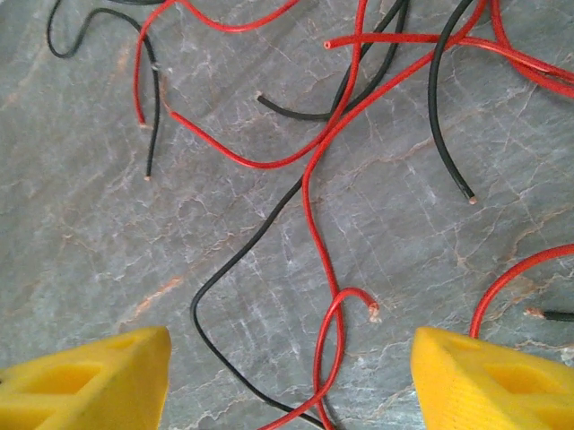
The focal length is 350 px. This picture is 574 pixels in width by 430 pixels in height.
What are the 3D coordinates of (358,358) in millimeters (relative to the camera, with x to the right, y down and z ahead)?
(33, 71, 170)

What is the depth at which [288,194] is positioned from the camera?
0.614ft

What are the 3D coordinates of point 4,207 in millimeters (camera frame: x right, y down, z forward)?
(-280, -5, 340)

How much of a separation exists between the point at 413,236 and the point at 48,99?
12.78 inches

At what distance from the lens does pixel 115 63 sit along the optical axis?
0.860 ft

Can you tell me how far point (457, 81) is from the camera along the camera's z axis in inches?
5.92

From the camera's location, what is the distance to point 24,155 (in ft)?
1.06

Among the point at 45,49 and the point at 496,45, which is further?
the point at 45,49

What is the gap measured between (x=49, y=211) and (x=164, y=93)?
162 millimetres

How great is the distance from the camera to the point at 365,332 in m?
0.17

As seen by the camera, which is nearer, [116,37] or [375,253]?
[375,253]

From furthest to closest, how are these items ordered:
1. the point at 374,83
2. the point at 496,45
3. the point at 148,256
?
the point at 148,256
the point at 374,83
the point at 496,45

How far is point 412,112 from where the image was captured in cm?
15.9

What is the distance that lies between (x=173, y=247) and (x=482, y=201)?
0.18 m

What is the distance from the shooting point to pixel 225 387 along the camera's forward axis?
208 millimetres

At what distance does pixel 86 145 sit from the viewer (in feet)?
0.91

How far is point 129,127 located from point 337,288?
0.619ft
